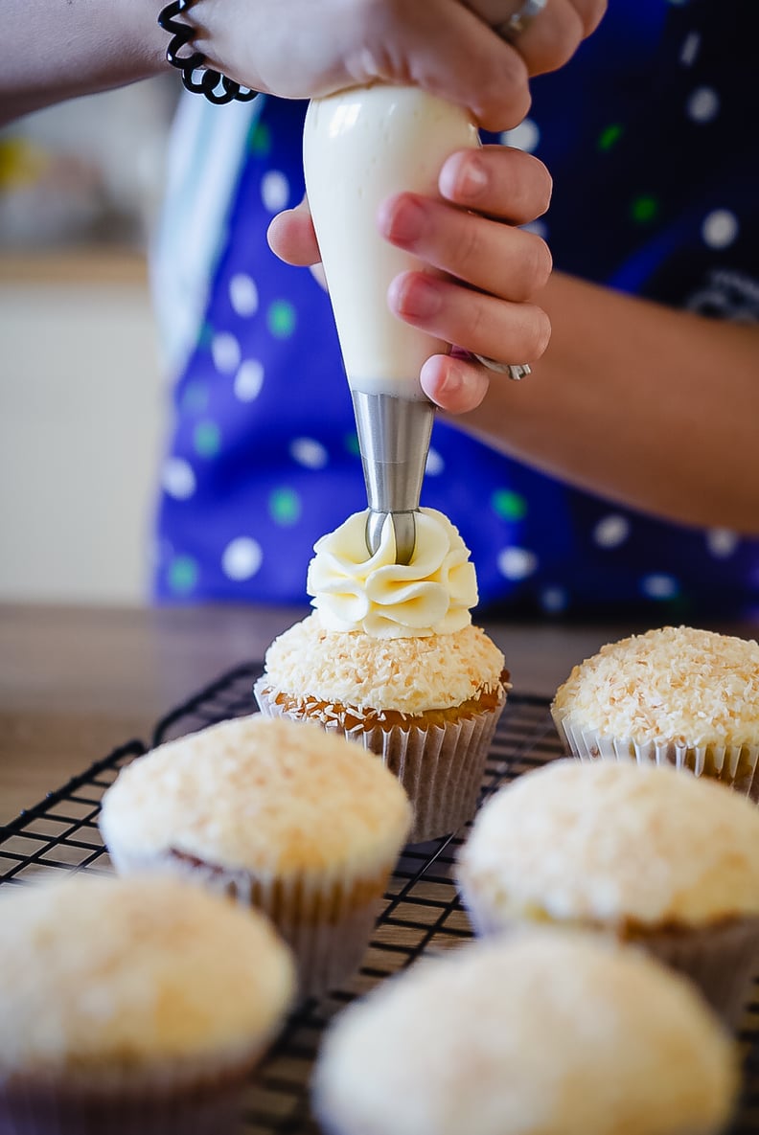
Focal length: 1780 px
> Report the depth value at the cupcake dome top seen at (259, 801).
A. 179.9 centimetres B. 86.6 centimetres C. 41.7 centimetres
C. 41.7 centimetres
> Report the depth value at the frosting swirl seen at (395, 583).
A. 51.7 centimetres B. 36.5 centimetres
A. 51.7 centimetres
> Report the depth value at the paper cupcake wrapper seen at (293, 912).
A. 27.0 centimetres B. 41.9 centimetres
B. 41.9 centimetres
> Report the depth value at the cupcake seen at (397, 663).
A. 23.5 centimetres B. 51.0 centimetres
B. 51.0 centimetres
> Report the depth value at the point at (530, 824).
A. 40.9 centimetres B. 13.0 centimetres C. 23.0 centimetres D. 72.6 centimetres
A. 40.9 centimetres
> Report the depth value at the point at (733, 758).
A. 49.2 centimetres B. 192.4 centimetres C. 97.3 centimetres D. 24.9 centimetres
A. 49.2 centimetres
